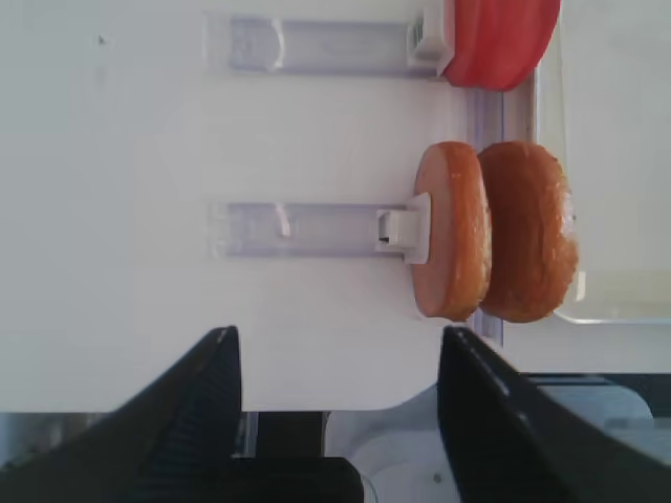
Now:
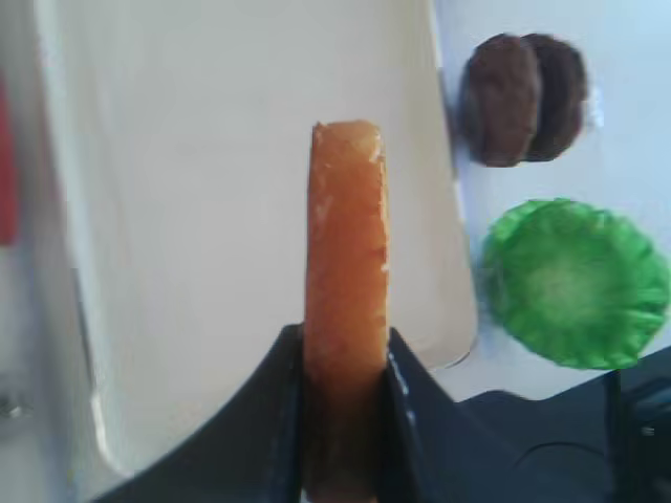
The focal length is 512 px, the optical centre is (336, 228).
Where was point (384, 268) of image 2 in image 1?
moved
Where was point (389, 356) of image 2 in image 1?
on the gripper
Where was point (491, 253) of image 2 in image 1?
out of view
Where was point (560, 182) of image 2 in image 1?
out of view
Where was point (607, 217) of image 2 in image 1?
out of view
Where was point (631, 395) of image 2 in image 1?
out of view
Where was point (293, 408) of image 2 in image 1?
on the gripper
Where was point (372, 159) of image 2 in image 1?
moved
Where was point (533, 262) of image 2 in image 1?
out of view
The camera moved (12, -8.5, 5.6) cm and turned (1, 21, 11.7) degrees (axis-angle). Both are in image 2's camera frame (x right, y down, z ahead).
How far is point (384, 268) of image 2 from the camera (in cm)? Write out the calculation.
Match in image 1: it moved, so can't triangulate
Estimated depth ~ 9.2 cm
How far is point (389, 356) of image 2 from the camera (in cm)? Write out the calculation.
Match in image 1: it moves with the camera, so can't triangulate
Estimated depth ~ 9.9 cm
